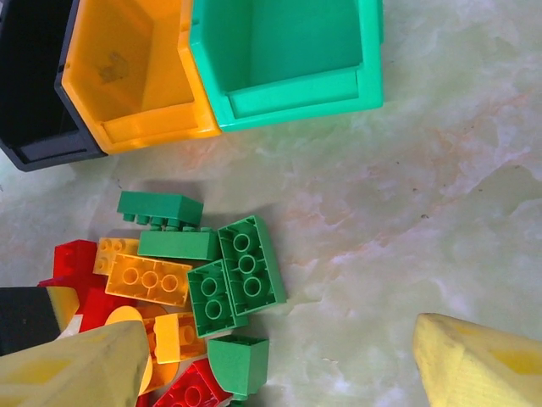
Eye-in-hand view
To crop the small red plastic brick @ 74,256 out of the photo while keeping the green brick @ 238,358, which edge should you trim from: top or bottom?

top

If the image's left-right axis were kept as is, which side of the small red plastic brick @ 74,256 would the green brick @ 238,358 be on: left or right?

right

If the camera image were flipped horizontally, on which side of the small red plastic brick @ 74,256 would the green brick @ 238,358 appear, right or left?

left

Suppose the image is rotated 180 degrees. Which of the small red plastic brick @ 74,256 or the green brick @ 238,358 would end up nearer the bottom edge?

the small red plastic brick

